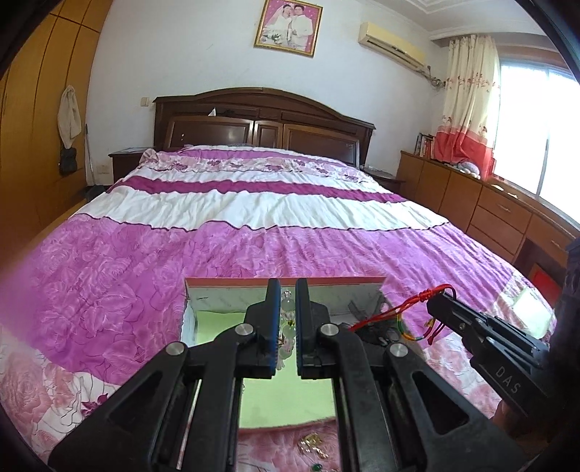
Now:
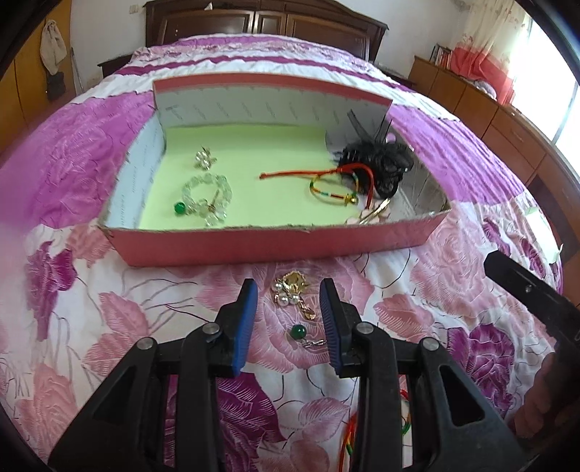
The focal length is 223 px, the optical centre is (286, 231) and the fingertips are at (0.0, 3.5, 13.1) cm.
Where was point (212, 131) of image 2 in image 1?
[236, 316]
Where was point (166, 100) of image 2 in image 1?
[198, 293]
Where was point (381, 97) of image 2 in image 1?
[376, 277]
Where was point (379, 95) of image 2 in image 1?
[374, 276]
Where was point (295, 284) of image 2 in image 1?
[313, 439]
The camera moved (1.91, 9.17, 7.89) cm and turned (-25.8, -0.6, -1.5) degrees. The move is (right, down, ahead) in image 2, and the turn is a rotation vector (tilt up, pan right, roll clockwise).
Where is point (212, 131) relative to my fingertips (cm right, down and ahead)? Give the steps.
Match in image 1: (236, 316)
Lens distortion: too large to triangulate
Depth: about 22.2 cm
Right of the camera: about -8.3 cm
Down from the camera: about -11.2 cm
From the fingertips = (right, down, depth) - fingertips = (-8.3, -11.2, 22.2) - (0.0, 3.5, 13.1) = (-8.3, -14.7, 9.1) cm
Between the fingers? no
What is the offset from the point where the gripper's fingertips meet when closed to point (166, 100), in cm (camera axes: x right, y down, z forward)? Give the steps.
Match in image 1: (198, 293)
Lens distortion: too large to triangulate
Depth: about 17.7 cm
Right of the camera: about -12.4 cm
Down from the camera: about -13.6 cm
From the fingertips = (right, down, depth) - fingertips = (-12.4, -13.6, 17.7) - (0.0, 3.5, 13.1) = (-12.4, -17.1, 4.6) cm
Between the fingers? no
